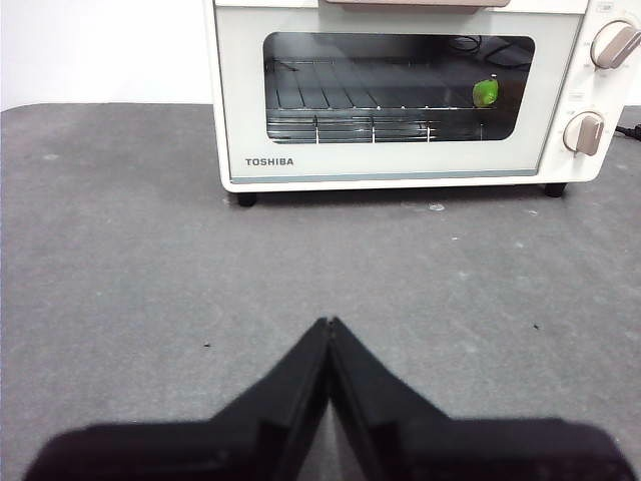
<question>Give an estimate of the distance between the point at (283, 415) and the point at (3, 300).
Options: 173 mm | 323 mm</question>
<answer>323 mm</answer>
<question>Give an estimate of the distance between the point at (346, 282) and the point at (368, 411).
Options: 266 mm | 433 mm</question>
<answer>266 mm</answer>
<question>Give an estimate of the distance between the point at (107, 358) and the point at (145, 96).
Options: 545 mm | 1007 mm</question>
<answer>545 mm</answer>
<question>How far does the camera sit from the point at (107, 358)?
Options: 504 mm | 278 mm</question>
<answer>278 mm</answer>
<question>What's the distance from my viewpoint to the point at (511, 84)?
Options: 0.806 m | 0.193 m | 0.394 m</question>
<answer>0.394 m</answer>
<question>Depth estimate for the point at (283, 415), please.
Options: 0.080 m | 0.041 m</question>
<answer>0.080 m</answer>
